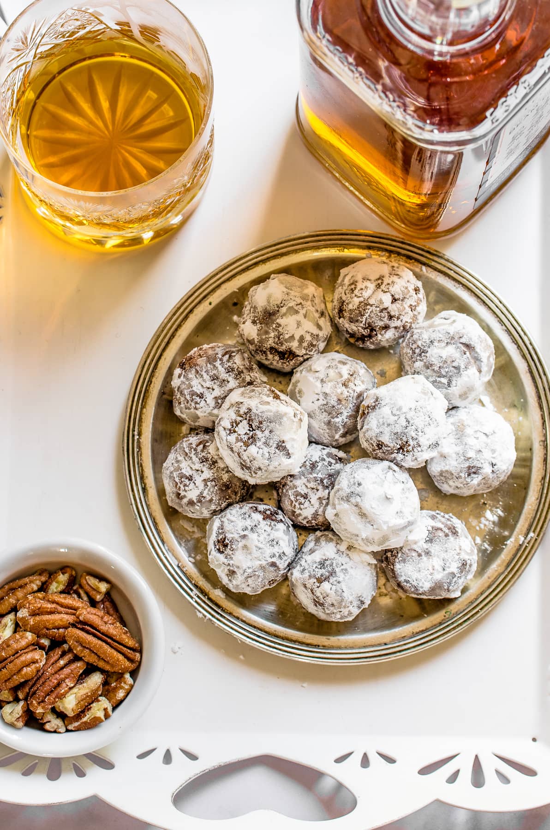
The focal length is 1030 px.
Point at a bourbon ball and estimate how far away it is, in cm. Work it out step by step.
Location: (262, 434)
Edge pixels: (242, 388), (281, 478)
Span in the image = sqrt((281 - 242)^2 + (478 - 388)^2) = 98 px
Actual span ≈ 3.4 cm
Distance from the camera = focal length * actual span / span in the image = 1030 * 3.4 / 98 = 35.7 cm
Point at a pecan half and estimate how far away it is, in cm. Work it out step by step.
Location: (103, 642)
Edge pixels: (74, 622), (137, 665)
Span in the image = sqrt((137 - 74)^2 + (665 - 622)^2) = 76 px
Actual span ≈ 2.7 cm
Distance from the camera = focal length * actual span / span in the image = 1030 * 2.7 / 76 = 36.6 cm
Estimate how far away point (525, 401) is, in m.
0.383
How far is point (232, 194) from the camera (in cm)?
39.9
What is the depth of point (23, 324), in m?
0.399
